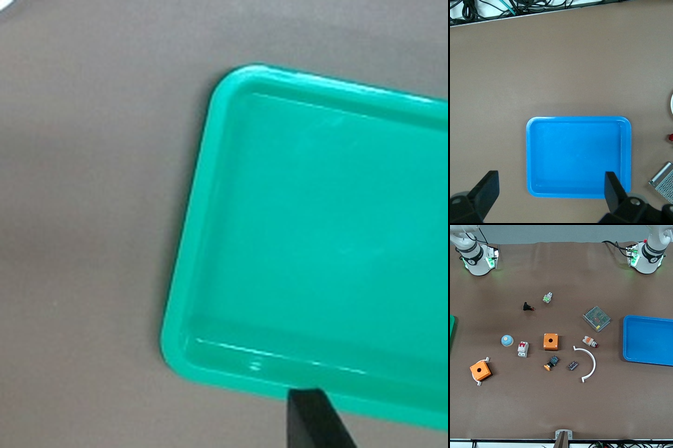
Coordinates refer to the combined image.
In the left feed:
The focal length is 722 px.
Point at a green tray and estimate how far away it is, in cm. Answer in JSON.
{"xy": [389, 242], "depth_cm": 59.4}
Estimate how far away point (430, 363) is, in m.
0.607
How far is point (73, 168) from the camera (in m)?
0.594
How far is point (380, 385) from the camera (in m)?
0.600
